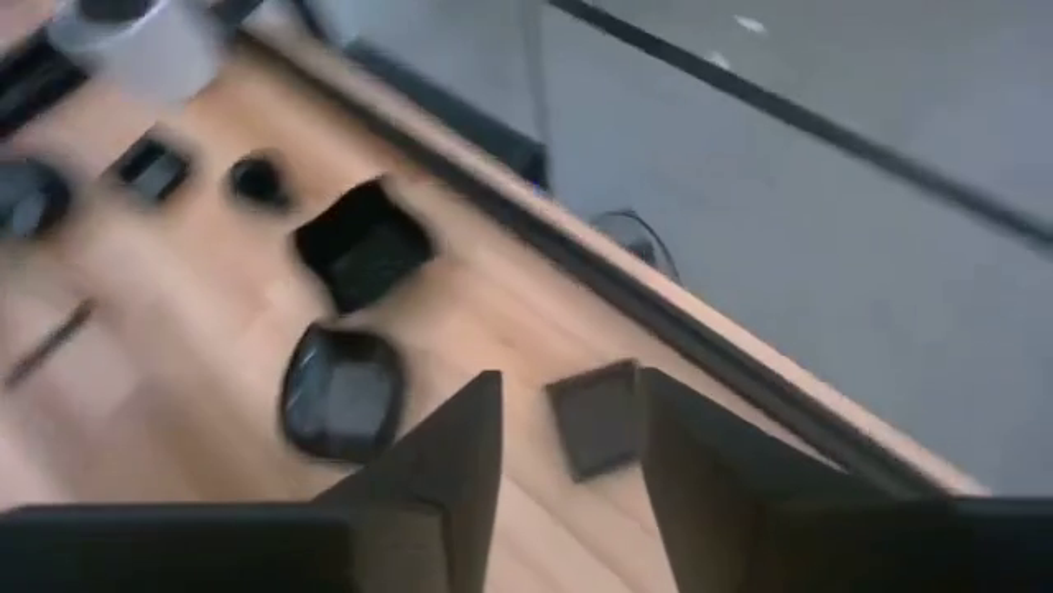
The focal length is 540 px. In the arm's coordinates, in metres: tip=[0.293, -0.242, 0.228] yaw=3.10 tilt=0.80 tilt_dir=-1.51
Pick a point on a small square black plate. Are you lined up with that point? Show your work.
Small square black plate: pixel (594, 397)
Spot straight below the gripper: (583, 498)
Offset right in the image ≈ 0.009 m
Offset up in the image ≈ 0.061 m
Image right, in the arm's axes = (cos(yaw), sin(yaw)) = (cos(3.10), sin(3.10)) = (-0.999, 0.042)
Image up, in the arm's axes = (-sin(yaw), cos(yaw)) = (-0.042, -0.999)
Move = offset right × image right + offset up × image up = 0.009 × (-0.999, 0.042) + 0.061 × (-0.042, -0.999) = (-0.012, -0.061) m
New position = tip + move = (0.293, -0.242) + (-0.012, -0.061) = (0.281, -0.303) m
Length of the move = √((-0.012)² + (-0.061)²) = 0.062 m
Lined up (within 0.02 m)? 0.062 ≥ 0.02, so no
